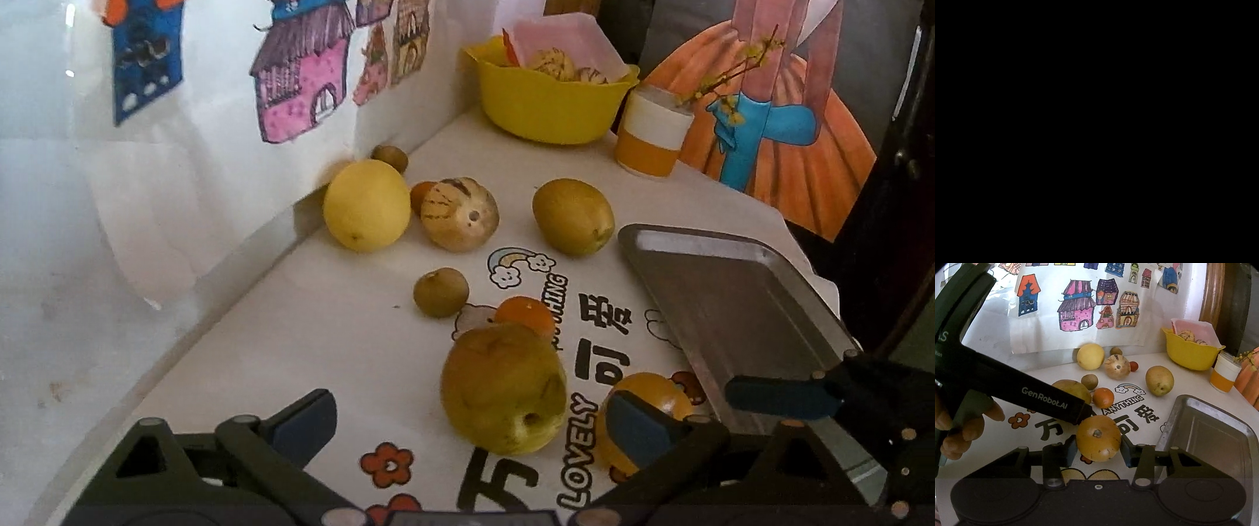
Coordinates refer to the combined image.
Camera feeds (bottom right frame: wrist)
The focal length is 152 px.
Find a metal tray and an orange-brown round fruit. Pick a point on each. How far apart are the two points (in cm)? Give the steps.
Metal tray: pixel (1218, 435), depth ≈ 19.6 cm
Orange-brown round fruit: pixel (1098, 438), depth ≈ 11.9 cm
Difference in the image plane ≈ 20.9 cm
Depth difference = 19.6 - 11.9 = 7.7 cm
Total distance = sqrt(difference in the image plane^2 + depth difference^2) = sqrt(20.9^2 + 7.7^2) = 22.3 cm
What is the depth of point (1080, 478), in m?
0.14
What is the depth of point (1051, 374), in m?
0.29
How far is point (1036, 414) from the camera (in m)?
0.20
